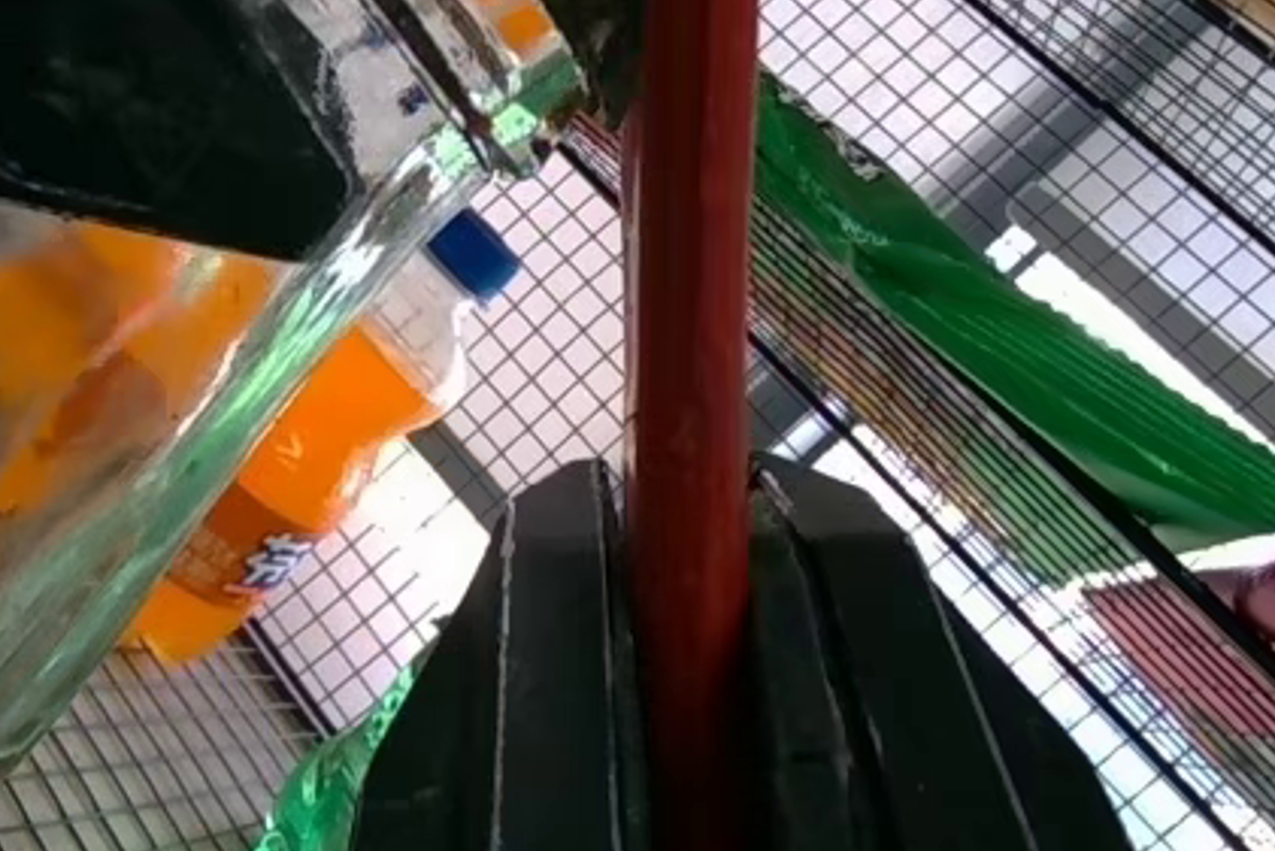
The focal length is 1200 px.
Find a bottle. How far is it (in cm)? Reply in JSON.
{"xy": [389, 380], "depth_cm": 33.6}
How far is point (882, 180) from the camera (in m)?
0.222
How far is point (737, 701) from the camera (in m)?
0.071
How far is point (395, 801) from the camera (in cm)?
6.4
